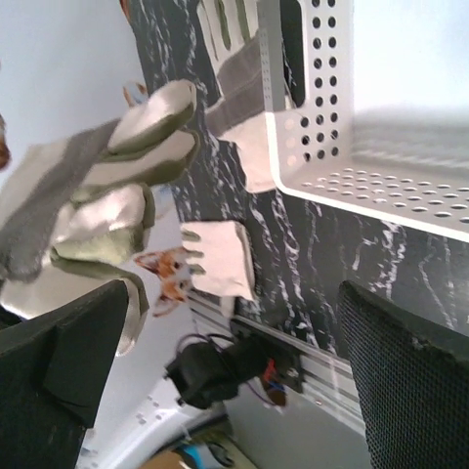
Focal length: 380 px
Compute the distance along the gripper's forward axis from the finger tips to the glove at 72,217. Tell me briefly.

Looks like 59 mm.

Looking at the image, is the glove at 72,217 situated on the gripper's left or right? Tell me briefly.

Left, judging by the image.

